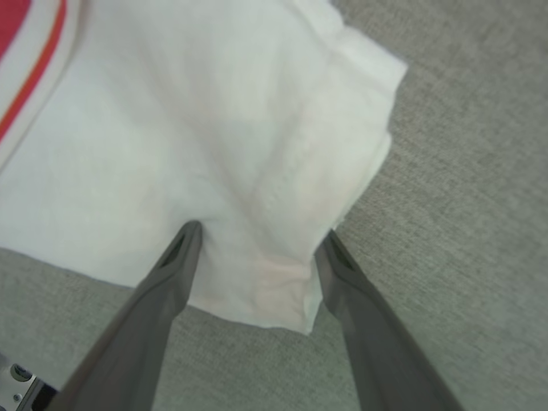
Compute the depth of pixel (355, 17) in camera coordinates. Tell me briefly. The camera is separated from pixel (355, 17) by 3.1 inches.
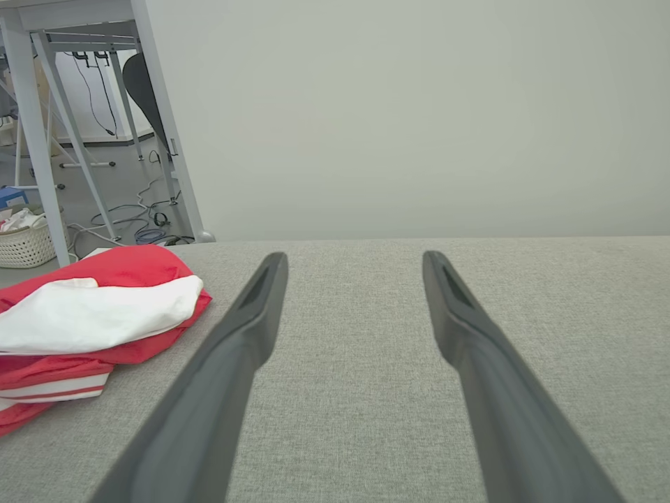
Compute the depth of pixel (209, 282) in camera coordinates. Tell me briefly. The camera is separated from pixel (209, 282) by 15.6 inches.
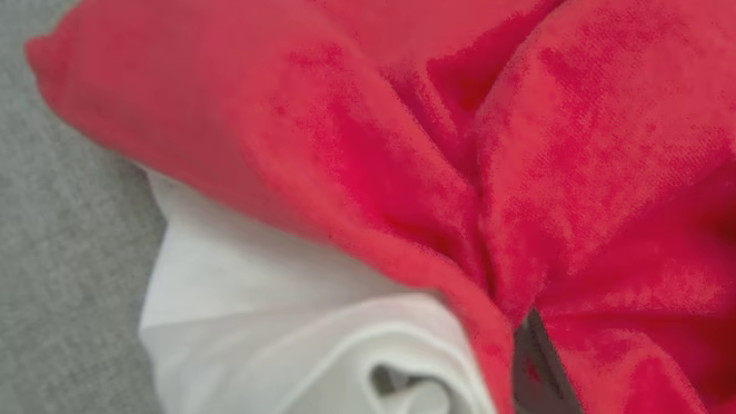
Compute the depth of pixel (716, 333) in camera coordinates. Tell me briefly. The camera is separated from pixel (716, 333) by 4.0 inches.
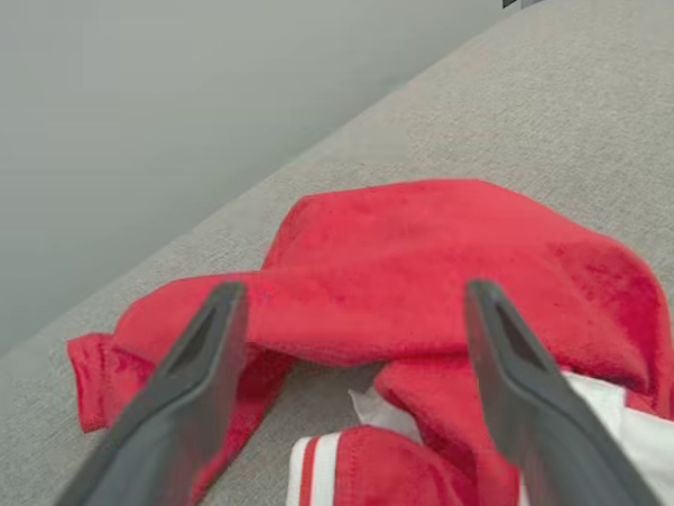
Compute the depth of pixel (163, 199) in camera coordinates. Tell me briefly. The camera is separated from pixel (163, 199) by 21.9 inches.
